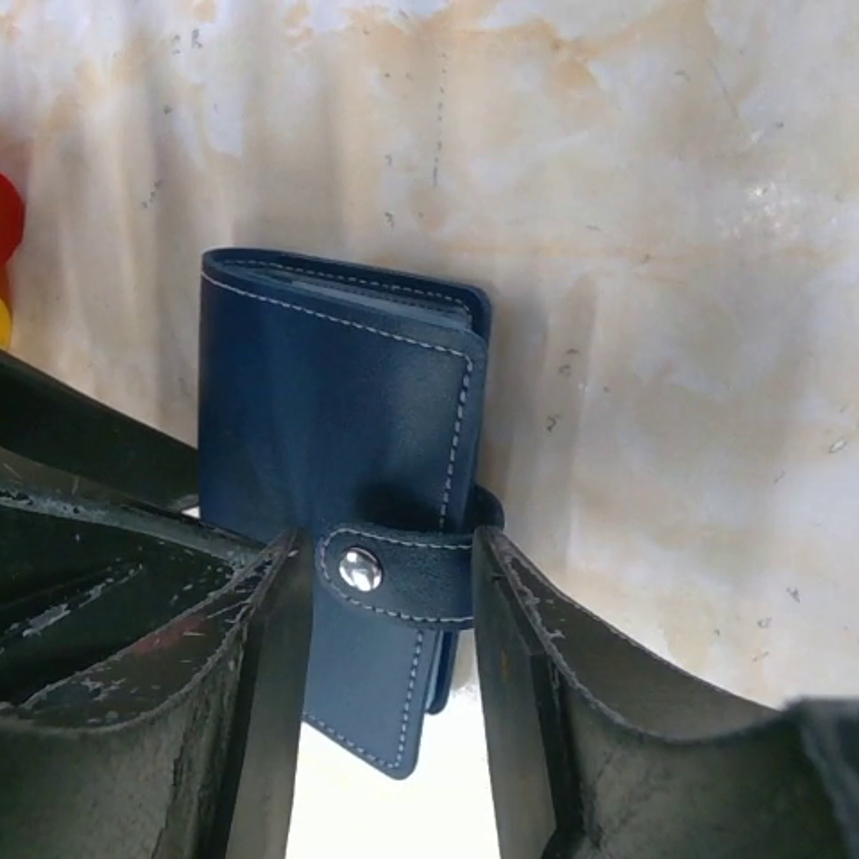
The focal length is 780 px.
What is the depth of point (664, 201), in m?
0.135
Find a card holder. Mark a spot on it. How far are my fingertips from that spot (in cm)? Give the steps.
Where the fingertips would meet: pixel (393, 541), depth ≈ 14.9 cm
Card holder: pixel (342, 348), depth ≈ 15.3 cm
Ahead = object depth - fingertip depth = 15.3 - 14.9 = 0.4 cm
Right of the fingertips ≈ -1.0 cm
Down from the fingertips ≈ -3.8 cm
Straight-line distance = √(ahead² + right² + down²) = √(0.4² + (-1.0)² + (-3.8)²) = 3.9 cm
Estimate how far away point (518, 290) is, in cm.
15.5
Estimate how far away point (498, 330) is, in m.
0.159
